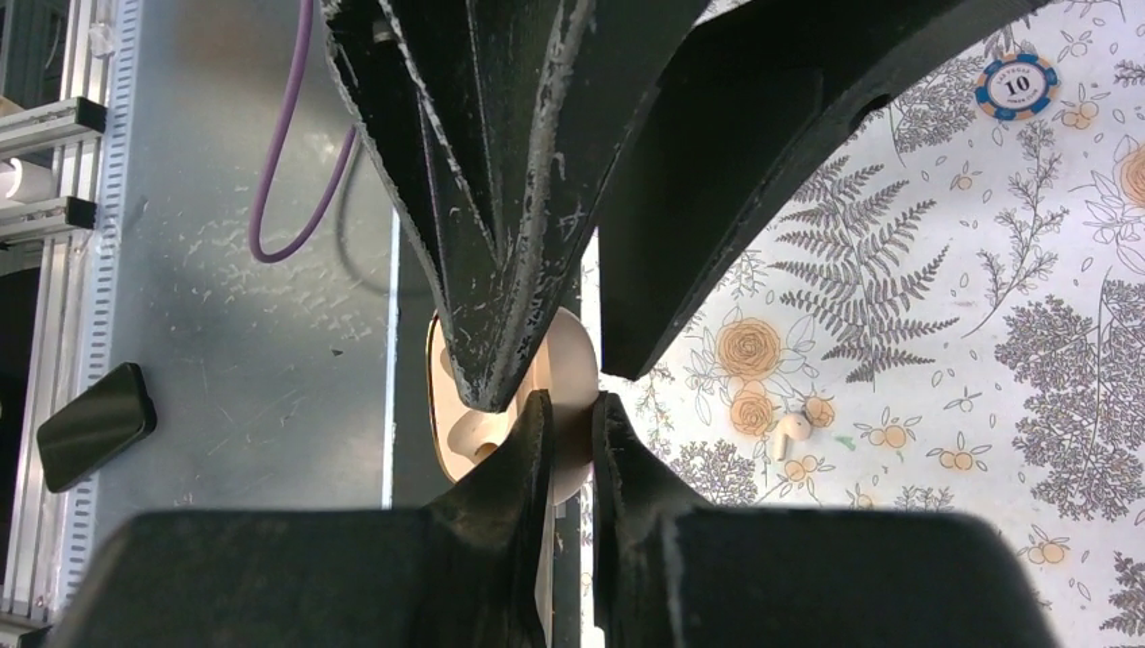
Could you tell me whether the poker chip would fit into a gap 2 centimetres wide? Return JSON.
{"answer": false}
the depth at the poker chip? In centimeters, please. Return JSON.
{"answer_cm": 34}
